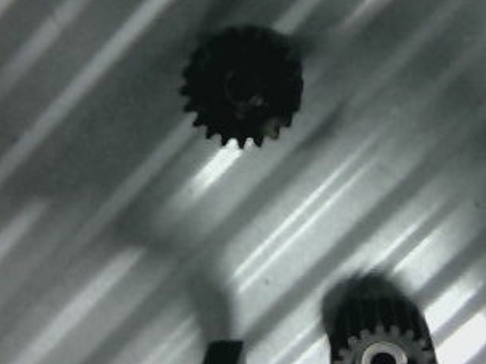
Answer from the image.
- the small black toothed bearing gear at (244, 72) measured width: 2.1 centimeters
